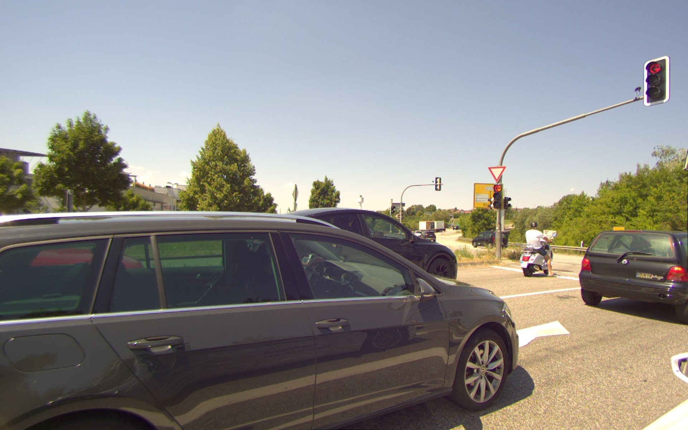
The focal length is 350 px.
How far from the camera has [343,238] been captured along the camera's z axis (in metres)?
2.33

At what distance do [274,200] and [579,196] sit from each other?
189ft

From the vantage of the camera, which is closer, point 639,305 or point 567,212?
point 639,305

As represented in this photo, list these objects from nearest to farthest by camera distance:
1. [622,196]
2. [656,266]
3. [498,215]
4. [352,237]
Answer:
1. [352,237]
2. [656,266]
3. [622,196]
4. [498,215]

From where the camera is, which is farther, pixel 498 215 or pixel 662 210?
pixel 498 215

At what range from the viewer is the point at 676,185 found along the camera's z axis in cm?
3510

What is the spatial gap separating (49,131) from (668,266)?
29.8 m

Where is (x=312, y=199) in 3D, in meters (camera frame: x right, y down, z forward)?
(-4.61, -2.28, 47.46)

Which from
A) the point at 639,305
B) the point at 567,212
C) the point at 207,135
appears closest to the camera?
the point at 639,305

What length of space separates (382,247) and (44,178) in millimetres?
27161

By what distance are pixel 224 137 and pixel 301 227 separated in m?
26.3

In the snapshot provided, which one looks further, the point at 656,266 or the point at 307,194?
the point at 307,194

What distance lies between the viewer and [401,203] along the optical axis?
121 ft

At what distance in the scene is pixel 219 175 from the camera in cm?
2600

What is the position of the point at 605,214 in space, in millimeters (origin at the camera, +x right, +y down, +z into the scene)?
(30848, -299, 42013)

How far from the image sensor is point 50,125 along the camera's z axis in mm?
22225

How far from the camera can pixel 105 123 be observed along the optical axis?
79.1ft

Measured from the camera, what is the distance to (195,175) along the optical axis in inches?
1053

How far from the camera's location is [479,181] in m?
51.9

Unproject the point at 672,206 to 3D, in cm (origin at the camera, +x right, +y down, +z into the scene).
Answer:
(3025, -96, 3277)

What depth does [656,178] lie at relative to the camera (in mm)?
39911

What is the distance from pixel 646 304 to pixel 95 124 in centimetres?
2848

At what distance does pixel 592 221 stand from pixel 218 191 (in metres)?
43.8
